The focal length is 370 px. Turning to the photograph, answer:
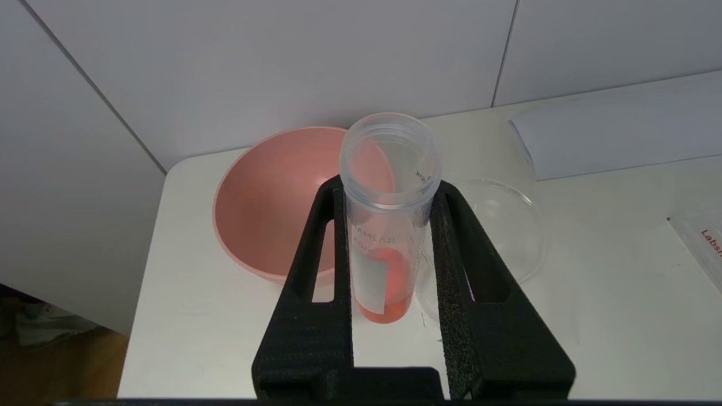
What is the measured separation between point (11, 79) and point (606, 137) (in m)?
0.576

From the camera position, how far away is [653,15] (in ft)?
1.202

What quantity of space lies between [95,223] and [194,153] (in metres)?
0.223

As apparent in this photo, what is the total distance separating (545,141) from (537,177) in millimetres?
49

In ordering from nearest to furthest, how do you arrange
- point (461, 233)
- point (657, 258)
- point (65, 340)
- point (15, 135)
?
point (461, 233), point (657, 258), point (15, 135), point (65, 340)

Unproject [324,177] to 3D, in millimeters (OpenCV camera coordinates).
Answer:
(-36, -25, 364)

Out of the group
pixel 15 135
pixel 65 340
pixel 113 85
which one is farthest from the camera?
pixel 65 340

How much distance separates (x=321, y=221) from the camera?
114 mm

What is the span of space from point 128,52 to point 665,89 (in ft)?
1.840

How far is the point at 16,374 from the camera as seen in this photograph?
106.6 centimetres

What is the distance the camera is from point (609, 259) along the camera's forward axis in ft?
1.055

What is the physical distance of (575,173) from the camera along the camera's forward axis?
0.371 m

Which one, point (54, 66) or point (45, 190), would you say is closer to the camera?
point (54, 66)

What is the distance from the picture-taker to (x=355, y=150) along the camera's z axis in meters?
0.117

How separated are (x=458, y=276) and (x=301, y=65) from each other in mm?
321

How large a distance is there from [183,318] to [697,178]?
0.499m

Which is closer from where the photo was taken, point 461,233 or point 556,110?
point 461,233

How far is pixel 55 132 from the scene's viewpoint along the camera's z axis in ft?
1.237

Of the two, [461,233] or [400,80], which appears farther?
[400,80]

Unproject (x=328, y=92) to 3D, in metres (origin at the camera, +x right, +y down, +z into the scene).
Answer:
(-0.034, -0.117, 0.390)

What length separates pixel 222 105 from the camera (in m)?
0.383

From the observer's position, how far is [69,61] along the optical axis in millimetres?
318

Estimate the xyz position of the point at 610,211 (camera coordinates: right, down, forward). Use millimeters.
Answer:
(232, 8, 347)
